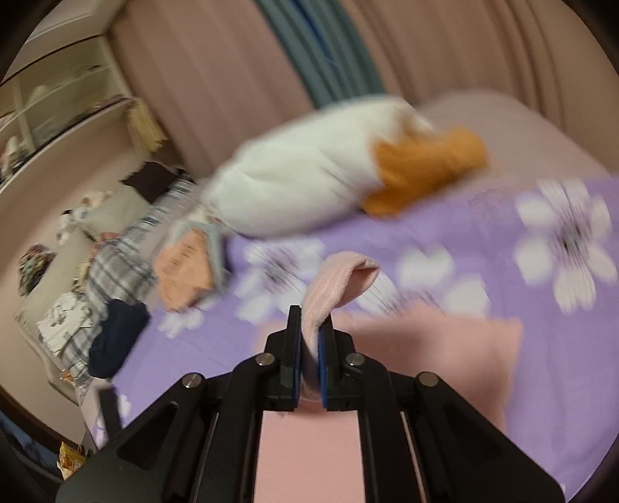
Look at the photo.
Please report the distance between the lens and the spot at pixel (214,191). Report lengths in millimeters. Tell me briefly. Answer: About 515 millimeters.
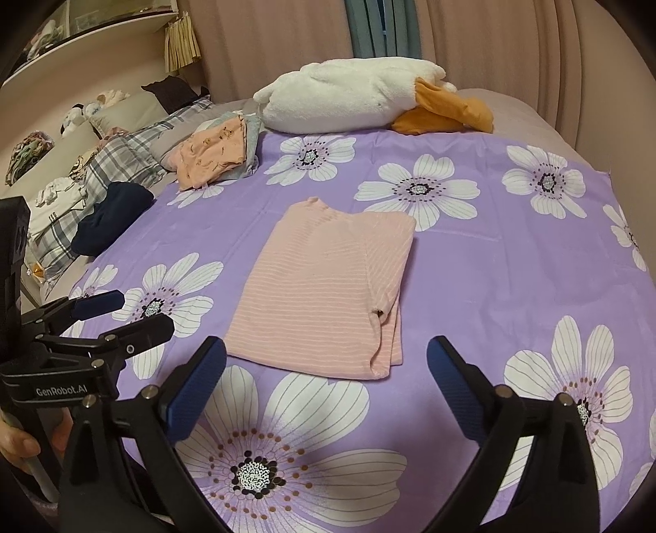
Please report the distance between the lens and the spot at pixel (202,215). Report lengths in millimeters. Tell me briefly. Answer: About 528 millimeters.
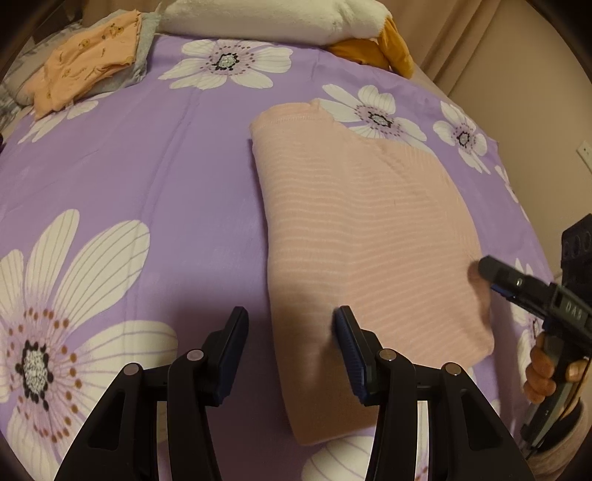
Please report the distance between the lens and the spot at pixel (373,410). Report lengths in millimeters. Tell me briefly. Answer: About 93 millimeters.
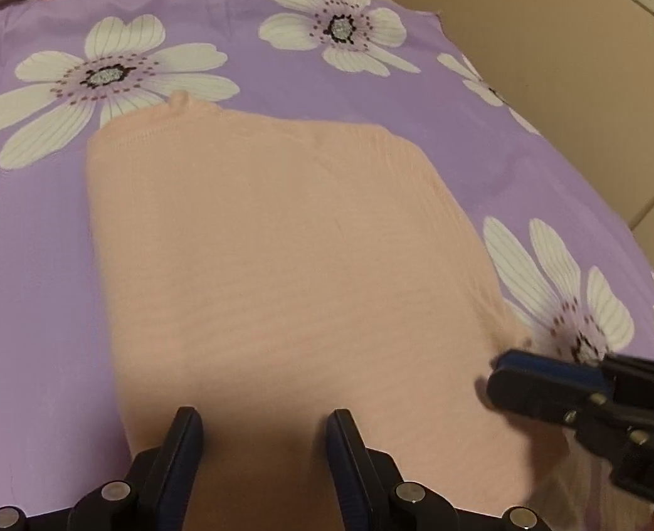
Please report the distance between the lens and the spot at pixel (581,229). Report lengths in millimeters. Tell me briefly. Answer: About 345 millimeters.
